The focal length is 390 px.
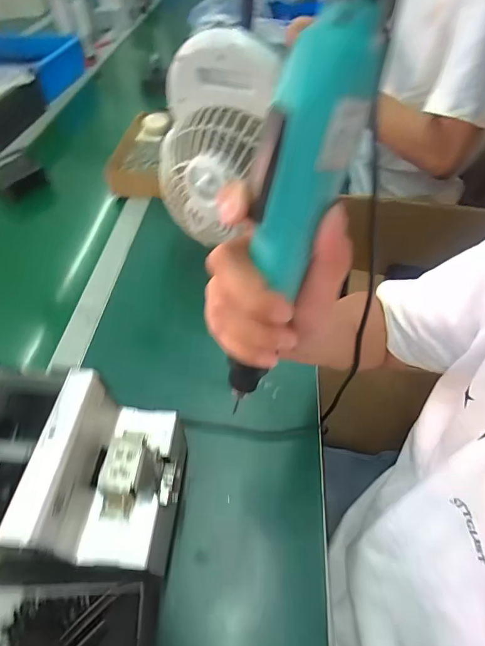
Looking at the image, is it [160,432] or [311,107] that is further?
[160,432]

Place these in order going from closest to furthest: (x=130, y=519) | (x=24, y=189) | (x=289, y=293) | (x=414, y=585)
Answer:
(x=289, y=293) → (x=130, y=519) → (x=414, y=585) → (x=24, y=189)

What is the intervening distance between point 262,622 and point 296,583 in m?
0.044

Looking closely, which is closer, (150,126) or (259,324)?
(259,324)

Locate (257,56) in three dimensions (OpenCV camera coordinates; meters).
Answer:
(0.016, -0.284, 0.403)

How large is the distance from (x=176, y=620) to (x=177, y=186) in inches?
17.79

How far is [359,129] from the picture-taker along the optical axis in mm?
159

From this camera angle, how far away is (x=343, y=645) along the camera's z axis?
41.5 centimetres

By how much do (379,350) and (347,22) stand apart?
1.106ft

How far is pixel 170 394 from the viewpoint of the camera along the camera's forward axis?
0.481 metres

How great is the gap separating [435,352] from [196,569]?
0.958 ft

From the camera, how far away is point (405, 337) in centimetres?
38.6

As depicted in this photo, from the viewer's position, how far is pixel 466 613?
11.37 inches

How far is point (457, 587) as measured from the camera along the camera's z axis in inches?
11.75

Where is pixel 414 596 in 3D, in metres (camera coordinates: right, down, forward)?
(0.150, 0.238, 0.338)

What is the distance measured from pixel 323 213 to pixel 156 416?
256 mm

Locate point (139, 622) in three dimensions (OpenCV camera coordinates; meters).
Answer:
(-0.081, 0.235, 0.311)

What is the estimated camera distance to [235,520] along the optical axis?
37.8 cm

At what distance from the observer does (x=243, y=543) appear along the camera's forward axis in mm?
368

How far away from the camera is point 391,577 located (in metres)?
0.364

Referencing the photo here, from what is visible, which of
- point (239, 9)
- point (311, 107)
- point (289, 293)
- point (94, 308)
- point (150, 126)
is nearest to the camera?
point (311, 107)

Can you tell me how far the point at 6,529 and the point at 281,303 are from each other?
22.0 cm
